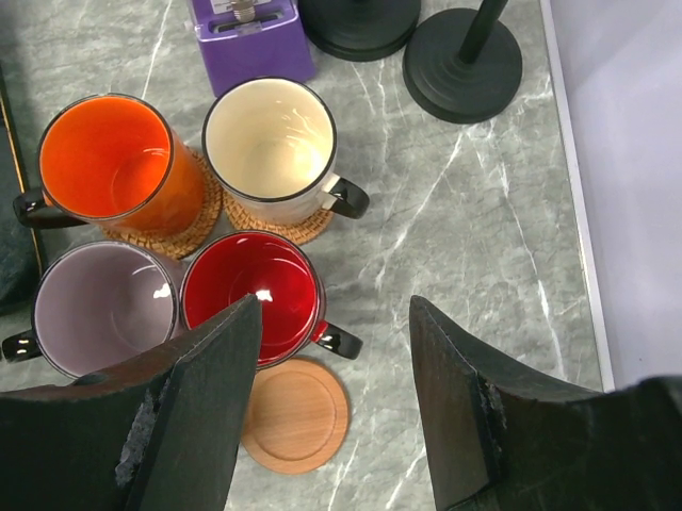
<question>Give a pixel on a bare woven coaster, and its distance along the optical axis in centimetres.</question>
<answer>I'd need a view that shows the bare woven coaster, and this one doesn't.</answer>
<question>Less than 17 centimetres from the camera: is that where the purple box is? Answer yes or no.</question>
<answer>no</answer>
